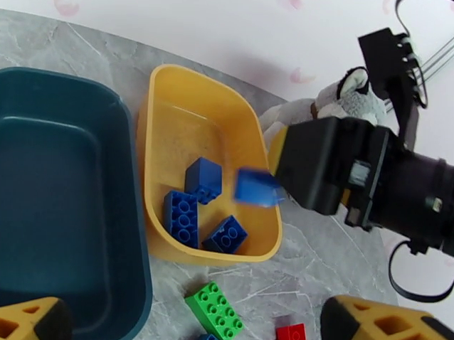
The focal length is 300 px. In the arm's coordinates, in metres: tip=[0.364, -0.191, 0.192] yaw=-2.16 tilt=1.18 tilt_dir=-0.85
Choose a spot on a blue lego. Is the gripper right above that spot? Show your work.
Blue lego: at (203, 178)
Spot straight below the gripper: (91, 332)
Gap right in the picture ≈ 0.094 m
Gap up in the picture ≈ 0.176 m
Picture right, in the arm's axes = (cos(yaw), sin(yaw)) = (cos(-2.16), sin(-2.16)) = (-0.556, -0.831)
Picture up, in the arm's axes = (-sin(yaw), cos(yaw)) = (0.831, -0.556)
Move = gap right × picture right + gap up × picture up = 0.094 × (-0.556, -0.831) + 0.176 × (0.831, -0.556) = (0.094, -0.176) m
Target = tip + move = (0.364, -0.191) + (0.094, -0.176) = (0.458, -0.367) m
Length of the move = √(0.094² + (-0.176)²) = 0.200 m
Lined up (within 0.02 m)? 0.200 ≥ 0.02, so no
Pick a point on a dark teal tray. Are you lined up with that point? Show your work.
Dark teal tray: at (41, 216)
Spot straight below the gripper: (91, 332)
Gap right in the picture ≈ -0.060 m
Gap up in the picture ≈ 0.097 m
Picture right, in the arm's axes = (cos(yaw), sin(yaw)) = (cos(-2.16), sin(-2.16)) = (-0.556, -0.831)
Picture up, in the arm's axes = (-sin(yaw), cos(yaw)) = (0.831, -0.556)
Move = gap right × picture right + gap up × picture up = -0.060 × (-0.556, -0.831) + 0.097 × (0.831, -0.556) = (0.114, -0.004) m
Target = tip + move = (0.364, -0.191) + (0.114, -0.004) = (0.478, -0.195) m
Length of the move = √(0.114² + (-0.004)²) = 0.114 m
Lined up (within 0.02 m)? 0.114 ≥ 0.02, so no
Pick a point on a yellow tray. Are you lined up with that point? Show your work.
Yellow tray: at (193, 117)
Spot straight below the gripper: (91, 332)
Gap right in the picture ≈ 0.098 m
Gap up in the picture ≈ 0.299 m
Picture right, in the arm's axes = (cos(yaw), sin(yaw)) = (cos(-2.16), sin(-2.16)) = (-0.556, -0.831)
Picture up, in the arm's axes = (-sin(yaw), cos(yaw)) = (0.831, -0.556)
Move = gap right × picture right + gap up × picture up = 0.098 × (-0.556, -0.831) + 0.299 × (0.831, -0.556) = (0.194, -0.248) m
Target = tip + move = (0.364, -0.191) + (0.194, -0.248) = (0.558, -0.439) m
Length of the move = √(0.194² + (-0.248)²) = 0.315 m
Lined up (within 0.02 m)? 0.315 ≥ 0.02, so no
